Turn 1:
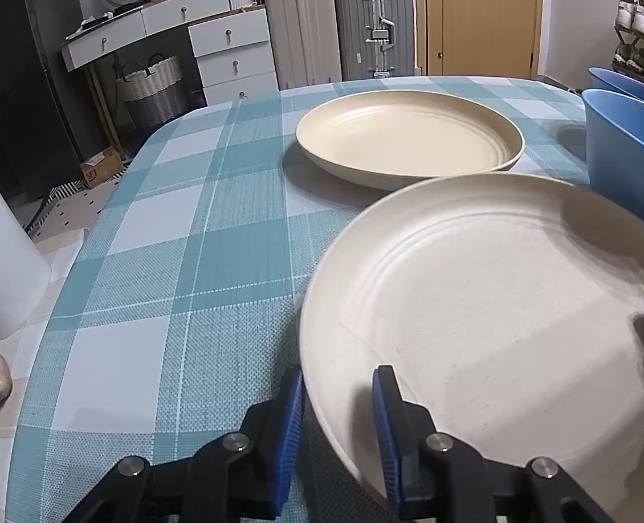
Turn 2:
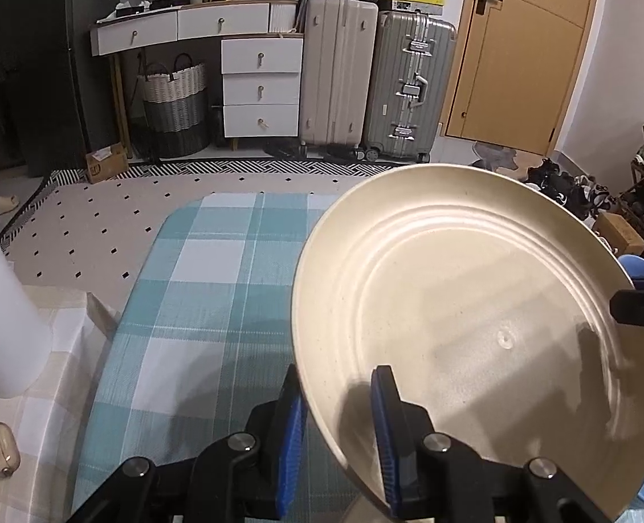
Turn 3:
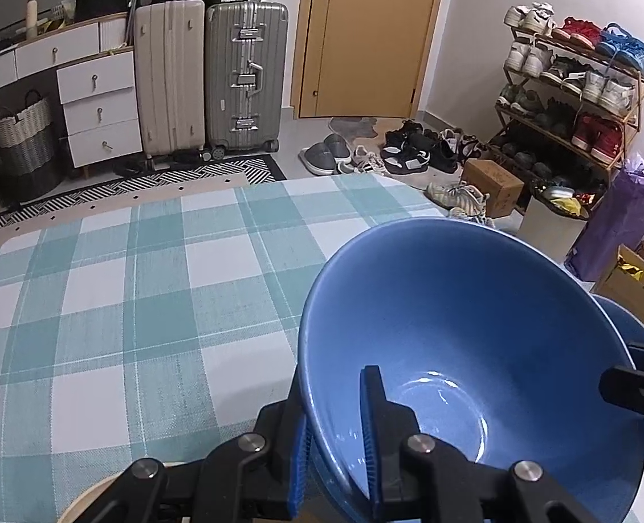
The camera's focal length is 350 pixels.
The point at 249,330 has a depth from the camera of 39 centimetres.
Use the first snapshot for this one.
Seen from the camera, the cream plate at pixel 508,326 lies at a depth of 17 centimetres.
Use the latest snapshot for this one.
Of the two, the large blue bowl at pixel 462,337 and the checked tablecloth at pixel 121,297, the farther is the checked tablecloth.
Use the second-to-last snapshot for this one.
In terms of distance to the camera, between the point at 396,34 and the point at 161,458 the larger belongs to the point at 396,34.
